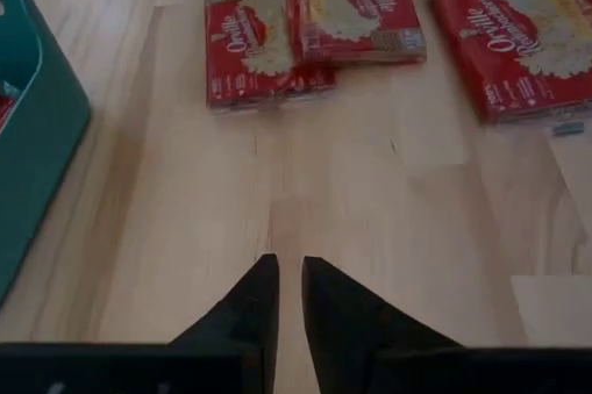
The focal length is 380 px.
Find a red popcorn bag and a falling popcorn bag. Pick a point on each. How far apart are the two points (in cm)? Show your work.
Red popcorn bag: pixel (352, 29), depth ~ 30.3 cm
Falling popcorn bag: pixel (541, 48), depth ~ 26.3 cm
Difference across the image ~ 12.8 cm
Depth difference = 30.3 - 26.3 = 4.0 cm
Distance = sqrt(difference across the image**2 + depth difference**2) = sqrt(12.8**2 + 4.0**2) = 13.4 cm
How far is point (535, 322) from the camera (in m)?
0.197
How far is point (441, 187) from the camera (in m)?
0.243
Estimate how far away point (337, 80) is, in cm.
30.3
